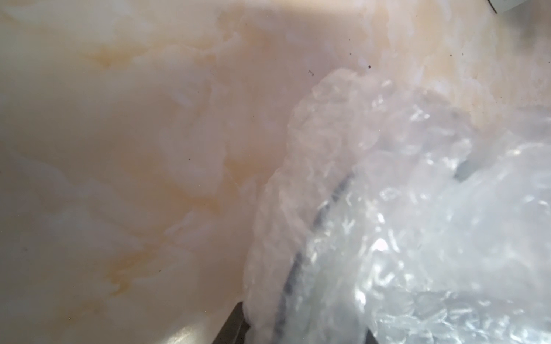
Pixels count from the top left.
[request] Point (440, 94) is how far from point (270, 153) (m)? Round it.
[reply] ~0.14 m
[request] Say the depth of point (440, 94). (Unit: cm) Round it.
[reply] ~17 cm
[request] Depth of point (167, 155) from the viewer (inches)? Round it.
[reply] ~4 in
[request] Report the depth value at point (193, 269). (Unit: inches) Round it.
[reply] ~4 in
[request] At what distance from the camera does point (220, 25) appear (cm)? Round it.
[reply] ~11 cm
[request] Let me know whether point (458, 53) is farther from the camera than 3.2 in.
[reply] yes
